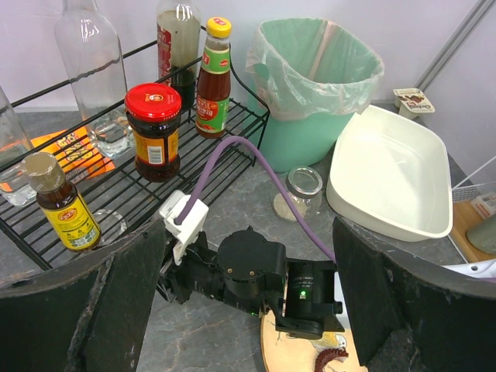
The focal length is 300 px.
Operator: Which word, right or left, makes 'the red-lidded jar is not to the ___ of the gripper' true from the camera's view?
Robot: right
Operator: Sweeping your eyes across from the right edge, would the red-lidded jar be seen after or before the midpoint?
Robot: after
